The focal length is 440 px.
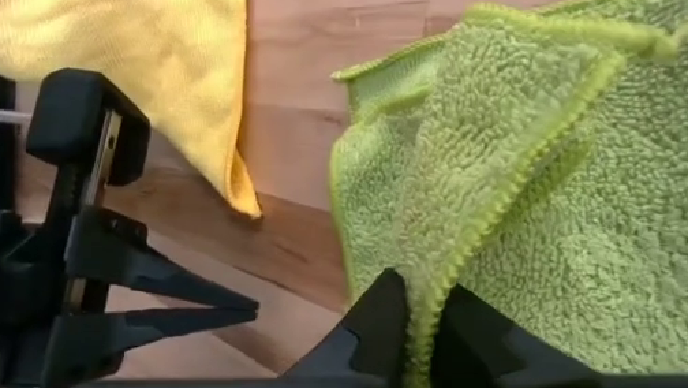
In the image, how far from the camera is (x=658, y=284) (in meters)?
0.113

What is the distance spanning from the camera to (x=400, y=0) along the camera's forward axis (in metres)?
0.173

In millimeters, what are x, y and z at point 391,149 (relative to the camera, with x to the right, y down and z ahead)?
(18, -17, 168)

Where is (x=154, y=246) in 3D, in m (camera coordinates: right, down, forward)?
(-0.121, 0.034, 0.290)

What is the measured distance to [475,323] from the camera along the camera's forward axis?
0.073m

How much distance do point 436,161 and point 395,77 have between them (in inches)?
2.83

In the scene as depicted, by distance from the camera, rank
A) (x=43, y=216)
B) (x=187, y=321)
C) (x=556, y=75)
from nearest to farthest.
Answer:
1. (x=556, y=75)
2. (x=187, y=321)
3. (x=43, y=216)

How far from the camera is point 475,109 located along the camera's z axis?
0.105 meters

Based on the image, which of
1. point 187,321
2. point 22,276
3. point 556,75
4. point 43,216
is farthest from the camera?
point 43,216

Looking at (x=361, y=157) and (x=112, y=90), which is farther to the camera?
(x=112, y=90)

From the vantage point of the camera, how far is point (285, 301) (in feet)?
0.699

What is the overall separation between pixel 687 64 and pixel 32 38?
10.97 inches

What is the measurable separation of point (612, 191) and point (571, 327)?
0.041m

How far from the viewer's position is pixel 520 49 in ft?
0.332

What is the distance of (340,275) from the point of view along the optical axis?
0.192 metres

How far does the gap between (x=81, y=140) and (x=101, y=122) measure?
0.044 ft

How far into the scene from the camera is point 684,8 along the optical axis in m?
0.110

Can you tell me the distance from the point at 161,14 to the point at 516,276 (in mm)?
223

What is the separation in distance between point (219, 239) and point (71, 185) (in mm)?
79

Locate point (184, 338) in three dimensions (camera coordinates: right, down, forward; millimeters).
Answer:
(-95, 87, 269)

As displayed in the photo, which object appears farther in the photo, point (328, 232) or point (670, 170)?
point (328, 232)

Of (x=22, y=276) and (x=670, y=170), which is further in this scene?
(x=22, y=276)

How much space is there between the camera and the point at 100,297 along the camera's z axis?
0.652 feet
